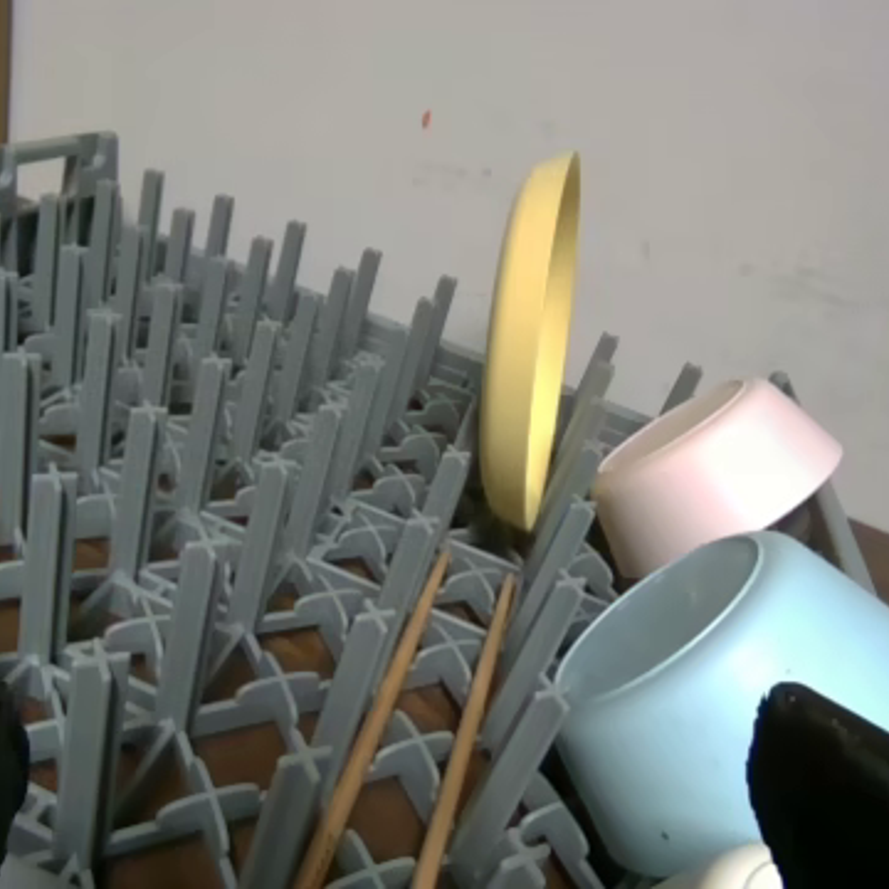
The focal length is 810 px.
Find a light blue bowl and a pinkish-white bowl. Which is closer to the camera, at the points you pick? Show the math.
Light blue bowl: at (749, 618), depth ≈ 21.9 cm
Pinkish-white bowl: at (732, 458), depth ≈ 34.0 cm
Depths: 21.9 < 34.0
Closer: light blue bowl
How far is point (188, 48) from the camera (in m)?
0.602
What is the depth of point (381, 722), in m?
0.284
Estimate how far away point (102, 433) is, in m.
0.371
